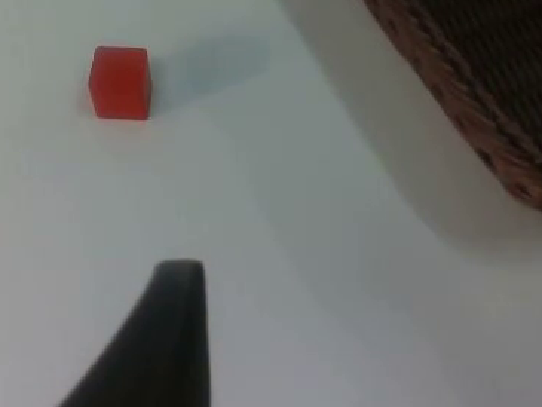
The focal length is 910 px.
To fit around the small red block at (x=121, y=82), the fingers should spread 1.3 in.
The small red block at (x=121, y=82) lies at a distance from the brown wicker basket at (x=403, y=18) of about 5.9 in.
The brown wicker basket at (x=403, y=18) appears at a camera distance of 17.9 in.
